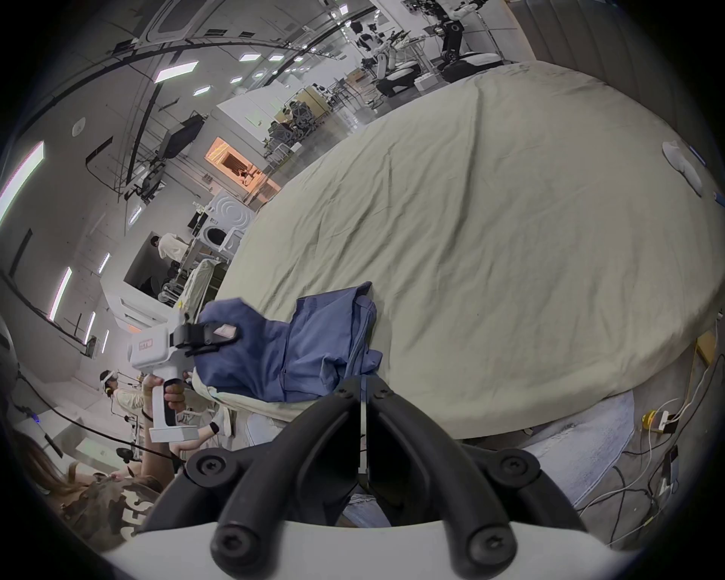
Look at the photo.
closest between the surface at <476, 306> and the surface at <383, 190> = the surface at <476, 306>
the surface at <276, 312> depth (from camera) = 48 centimeters
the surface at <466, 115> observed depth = 41 centimeters
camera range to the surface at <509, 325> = 19 centimeters
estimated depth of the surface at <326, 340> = 31 centimeters
